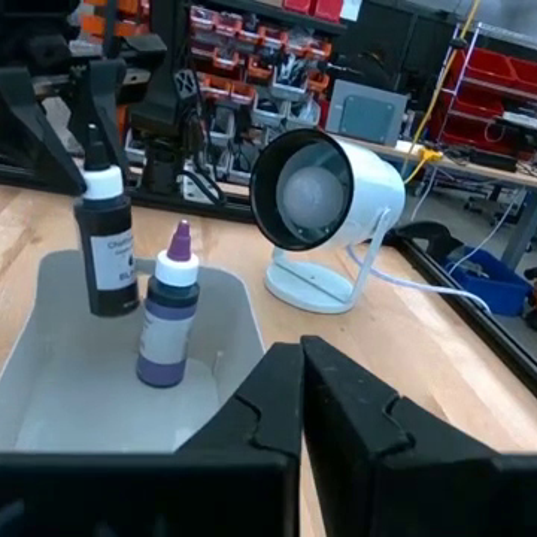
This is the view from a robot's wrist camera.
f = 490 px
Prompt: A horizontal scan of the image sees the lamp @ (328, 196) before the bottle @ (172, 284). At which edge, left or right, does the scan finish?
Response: Left.

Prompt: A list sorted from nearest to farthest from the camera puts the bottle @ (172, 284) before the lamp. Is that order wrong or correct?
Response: Correct.

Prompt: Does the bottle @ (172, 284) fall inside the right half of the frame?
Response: No.

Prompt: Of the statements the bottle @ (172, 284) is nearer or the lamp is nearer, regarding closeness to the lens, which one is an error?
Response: The lamp is nearer.

